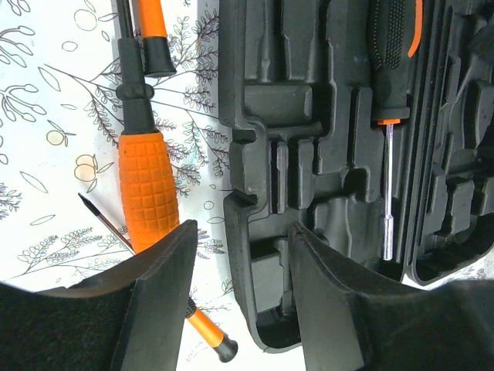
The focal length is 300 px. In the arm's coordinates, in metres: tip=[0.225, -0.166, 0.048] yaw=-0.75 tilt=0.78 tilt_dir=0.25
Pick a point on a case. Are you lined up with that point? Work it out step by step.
Case: pixel (307, 147)
Going straight down, the gripper lands at: (233, 221)
Gap right in the image ~ 0.050 m
Gap up in the image ~ 0.036 m
Image right, in the arm's axes = (cos(yaw), sin(yaw)) = (cos(-0.75), sin(-0.75)) = (0.732, -0.682)
Image up, in the arm's axes = (-sin(yaw), cos(yaw)) = (0.682, 0.732)
Move = gap right * image right + gap up * image up = 0.050 * (0.732, -0.682) + 0.036 * (0.682, 0.732) = (0.061, -0.008) m
Goal = tip + move = (0.225, -0.166) + (0.061, -0.008) = (0.286, -0.174) m
Distance to move = sqrt(0.061**2 + (-0.008)**2) = 0.062 m
Lined up (within 0.02 m)? 0.062 >= 0.02, so no
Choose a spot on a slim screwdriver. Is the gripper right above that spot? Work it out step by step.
Slim screwdriver: pixel (225, 347)
Going straight down, the gripper lands at: (233, 221)
Gap right in the image ~ 0.005 m (as if seen from straight overhead; perspective puts the point's pixel left of the landing spot)
Gap up in the image ~ -0.099 m
Image right, in the arm's axes = (cos(yaw), sin(yaw)) = (cos(-0.75), sin(-0.75)) = (0.732, -0.682)
Image up, in the arm's axes = (-sin(yaw), cos(yaw)) = (0.682, 0.732)
Move = gap right * image right + gap up * image up = 0.005 * (0.732, -0.682) + (-0.099) * (0.682, 0.732) = (-0.064, -0.076) m
Goal = tip + move = (0.225, -0.166) + (-0.064, -0.076) = (0.161, -0.242) m
Distance to move = sqrt((-0.064)**2 + (-0.076)**2) = 0.099 m
Lined up (within 0.02 m)? 0.099 >= 0.02, so no
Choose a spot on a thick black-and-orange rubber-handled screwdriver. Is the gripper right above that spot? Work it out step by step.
Thick black-and-orange rubber-handled screwdriver: pixel (395, 19)
Going straight down, the gripper lands at: (233, 221)
Gap right in the image ~ 0.103 m
Gap up in the image ~ 0.110 m
Image right, in the arm's axes = (cos(yaw), sin(yaw)) = (cos(-0.75), sin(-0.75)) = (0.732, -0.682)
Image up, in the arm's axes = (-sin(yaw), cos(yaw)) = (0.682, 0.732)
Move = gap right * image right + gap up * image up = 0.103 * (0.732, -0.682) + 0.110 * (0.682, 0.732) = (0.150, 0.010) m
Goal = tip + move = (0.225, -0.166) + (0.150, 0.010) = (0.375, -0.156) m
Distance to move = sqrt(0.150**2 + 0.010**2) = 0.150 m
Lined up (within 0.02 m)? 0.150 >= 0.02, so no
